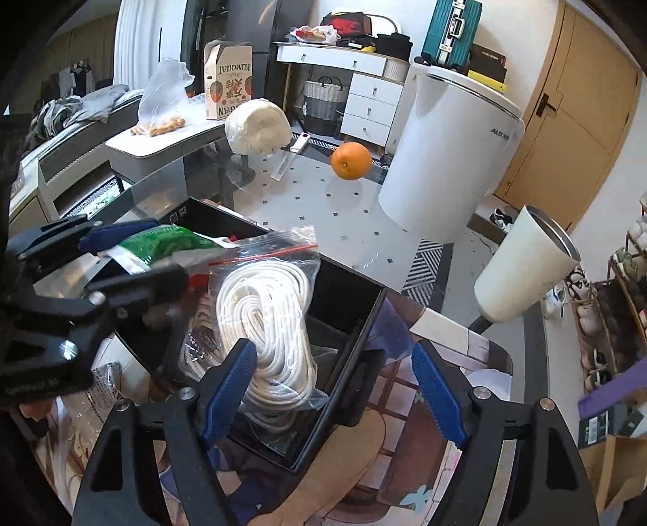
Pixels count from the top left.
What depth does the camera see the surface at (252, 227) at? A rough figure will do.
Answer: Approximately 16 centimeters.
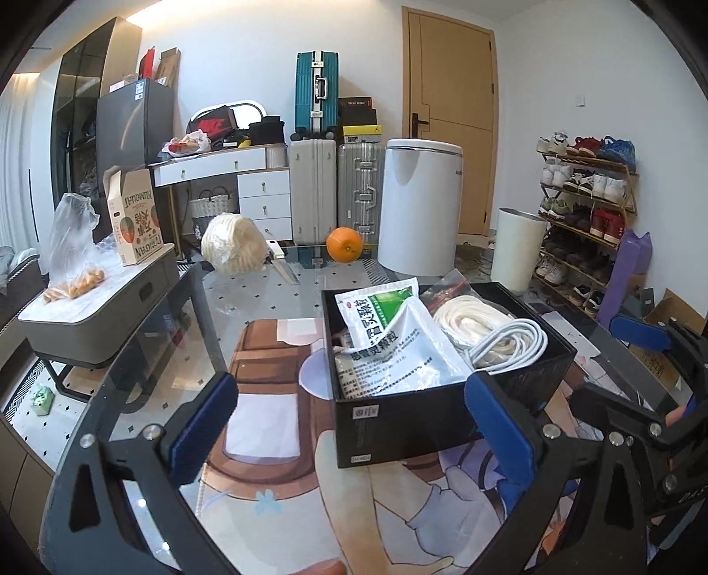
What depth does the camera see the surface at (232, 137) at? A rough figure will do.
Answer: Approximately 147 centimeters.
